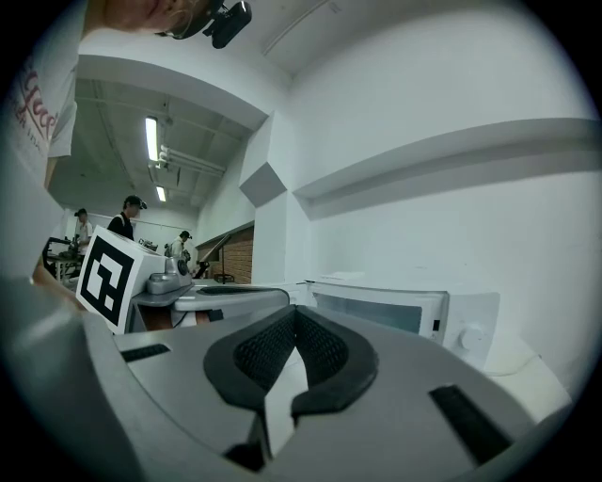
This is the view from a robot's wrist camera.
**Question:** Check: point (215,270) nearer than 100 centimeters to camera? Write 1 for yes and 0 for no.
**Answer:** 0

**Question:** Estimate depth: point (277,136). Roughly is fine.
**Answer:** Somewhere near 82 centimeters.

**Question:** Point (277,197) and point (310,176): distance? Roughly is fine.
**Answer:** roughly 28 centimeters

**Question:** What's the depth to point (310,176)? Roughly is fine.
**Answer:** I'd estimate 74 centimeters.

